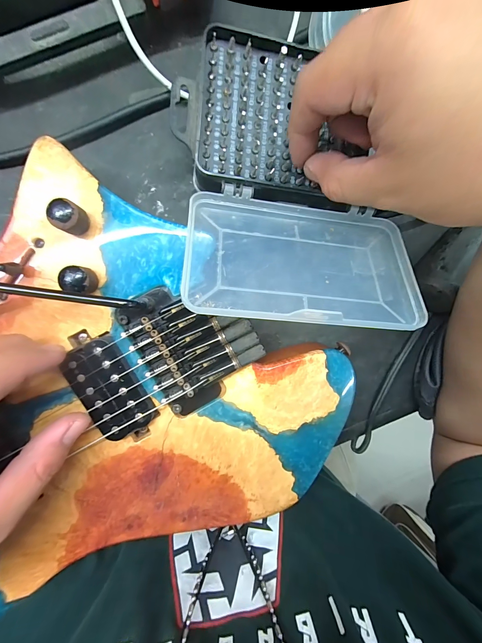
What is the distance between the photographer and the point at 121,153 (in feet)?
0.70

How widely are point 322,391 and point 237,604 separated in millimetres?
152

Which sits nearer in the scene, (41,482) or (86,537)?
(41,482)

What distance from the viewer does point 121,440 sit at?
18.9cm

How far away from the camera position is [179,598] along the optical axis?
184mm

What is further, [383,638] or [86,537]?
[86,537]

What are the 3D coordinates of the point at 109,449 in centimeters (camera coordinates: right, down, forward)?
(-9.2, 8.9, 18.9)

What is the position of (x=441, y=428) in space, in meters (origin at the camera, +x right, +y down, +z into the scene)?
(0.196, 0.105, 0.264)

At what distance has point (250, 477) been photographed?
0.20m

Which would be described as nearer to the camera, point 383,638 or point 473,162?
point 473,162

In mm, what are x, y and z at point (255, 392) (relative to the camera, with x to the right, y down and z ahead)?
(11, 52, 198)

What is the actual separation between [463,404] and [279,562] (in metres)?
0.19

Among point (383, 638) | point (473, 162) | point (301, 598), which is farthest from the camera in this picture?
point (301, 598)

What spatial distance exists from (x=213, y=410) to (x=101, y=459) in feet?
0.28

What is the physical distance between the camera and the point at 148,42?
20.3cm

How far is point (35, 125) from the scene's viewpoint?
203 mm

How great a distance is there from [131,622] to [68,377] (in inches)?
6.02

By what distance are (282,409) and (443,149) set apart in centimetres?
17.1

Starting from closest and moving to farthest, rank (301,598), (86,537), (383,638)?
1. (383,638)
2. (301,598)
3. (86,537)

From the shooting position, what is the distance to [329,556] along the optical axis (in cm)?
19.2

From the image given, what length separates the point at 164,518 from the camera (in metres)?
0.20

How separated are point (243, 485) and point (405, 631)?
0.378ft

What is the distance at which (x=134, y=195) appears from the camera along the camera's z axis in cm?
21.5
